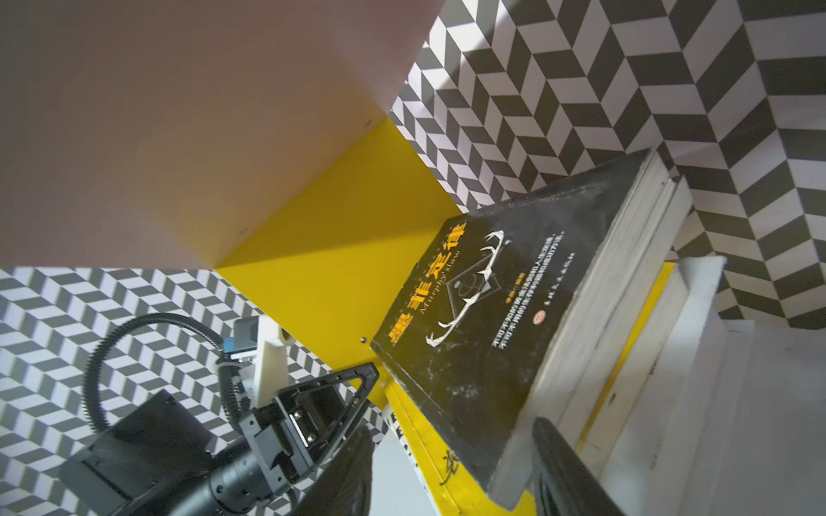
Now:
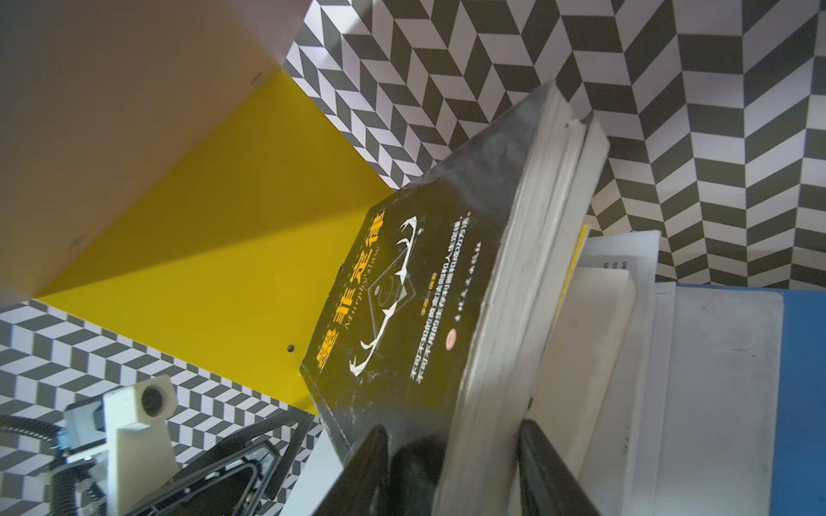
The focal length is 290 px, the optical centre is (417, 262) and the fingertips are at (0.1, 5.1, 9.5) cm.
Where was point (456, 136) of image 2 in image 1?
[526, 170]
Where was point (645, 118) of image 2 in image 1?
[727, 146]
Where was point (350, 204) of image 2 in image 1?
[425, 224]
